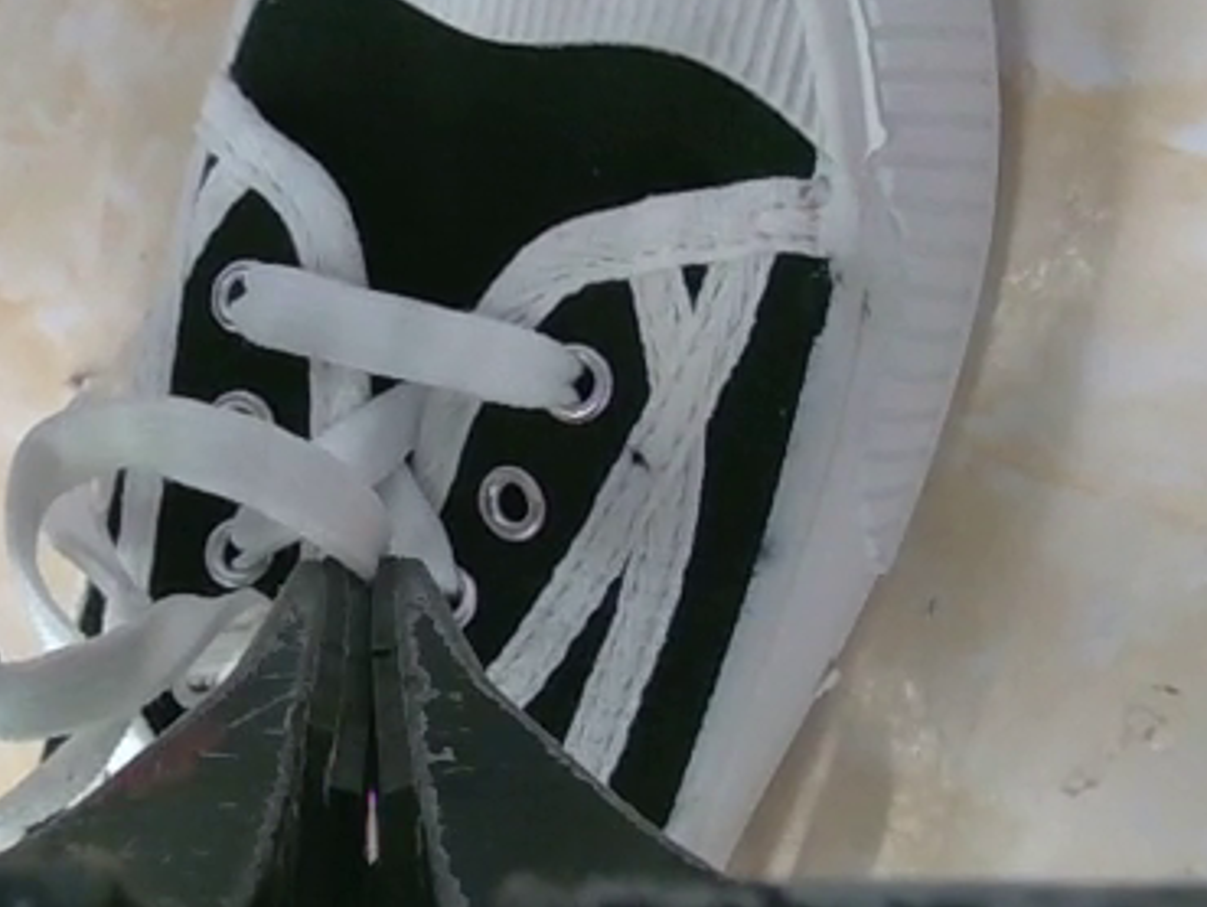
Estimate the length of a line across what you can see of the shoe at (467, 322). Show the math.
Actual span: about 9.5 cm
Edge pixels: (187, 184), (898, 535)
Span in pixels = sqrt((898 - 187)^2 + (535 - 184)^2) = 793 px
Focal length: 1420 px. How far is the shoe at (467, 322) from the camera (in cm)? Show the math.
Depth = focal length * actual span / span in pixels = 1420 * 9.5 / 793 = 17.0 cm
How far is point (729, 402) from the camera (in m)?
0.147
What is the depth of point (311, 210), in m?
0.165
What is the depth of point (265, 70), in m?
0.173
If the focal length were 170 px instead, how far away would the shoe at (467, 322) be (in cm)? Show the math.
Depth = focal length * actual span / span in pixels = 170 * 9.5 / 793 = 2.0 cm
